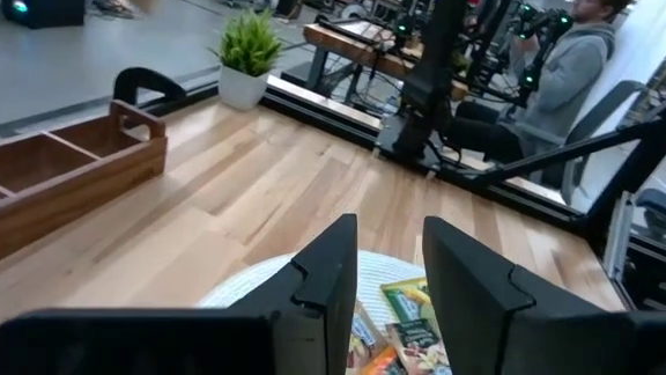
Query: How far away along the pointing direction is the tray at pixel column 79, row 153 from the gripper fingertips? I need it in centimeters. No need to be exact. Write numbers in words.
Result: Twenty-four centimetres.
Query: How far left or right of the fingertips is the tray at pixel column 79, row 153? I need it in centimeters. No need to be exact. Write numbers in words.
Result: Left: twenty-eight centimetres.
